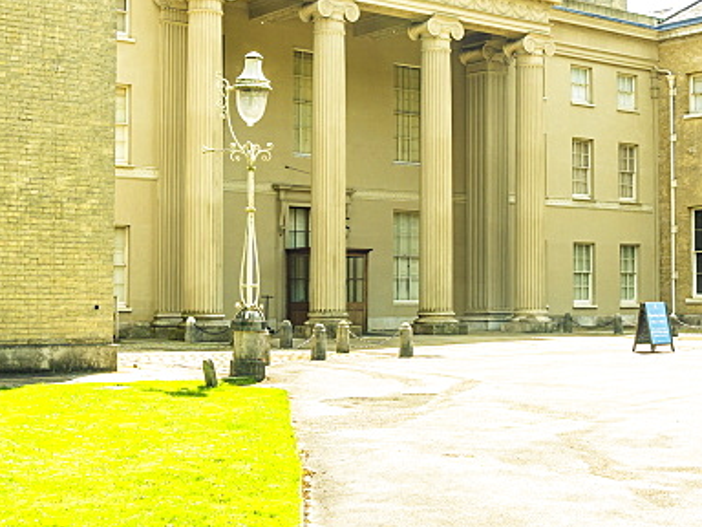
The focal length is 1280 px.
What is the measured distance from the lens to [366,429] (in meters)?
13.7

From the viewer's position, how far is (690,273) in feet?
138

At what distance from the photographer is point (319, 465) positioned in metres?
11.5

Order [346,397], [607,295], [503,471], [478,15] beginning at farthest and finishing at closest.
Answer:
1. [607,295]
2. [478,15]
3. [346,397]
4. [503,471]

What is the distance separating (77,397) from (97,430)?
246 centimetres

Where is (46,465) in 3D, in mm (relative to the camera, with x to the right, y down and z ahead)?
(-2443, 1612, 10636)

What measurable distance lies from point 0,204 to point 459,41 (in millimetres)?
22026

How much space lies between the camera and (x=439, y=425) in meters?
14.0

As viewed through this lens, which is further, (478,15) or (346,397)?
(478,15)

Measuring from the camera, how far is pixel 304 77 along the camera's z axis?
3447 cm

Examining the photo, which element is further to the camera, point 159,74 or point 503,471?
point 159,74

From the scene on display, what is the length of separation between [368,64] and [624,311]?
478 inches

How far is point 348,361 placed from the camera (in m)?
23.7

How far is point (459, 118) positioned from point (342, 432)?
86.2 ft

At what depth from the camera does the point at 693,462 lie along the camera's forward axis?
11.6 metres

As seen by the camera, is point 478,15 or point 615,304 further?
point 615,304

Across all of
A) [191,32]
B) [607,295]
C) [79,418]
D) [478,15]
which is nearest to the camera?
[79,418]

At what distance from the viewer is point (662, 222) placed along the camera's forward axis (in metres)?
42.6

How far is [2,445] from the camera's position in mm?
11496

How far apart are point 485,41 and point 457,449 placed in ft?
86.6

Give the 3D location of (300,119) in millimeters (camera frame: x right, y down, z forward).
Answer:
(-1336, -3852, 34289)

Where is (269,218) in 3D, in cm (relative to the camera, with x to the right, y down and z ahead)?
(-214, -120, 3414)

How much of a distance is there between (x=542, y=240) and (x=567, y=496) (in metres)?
26.9
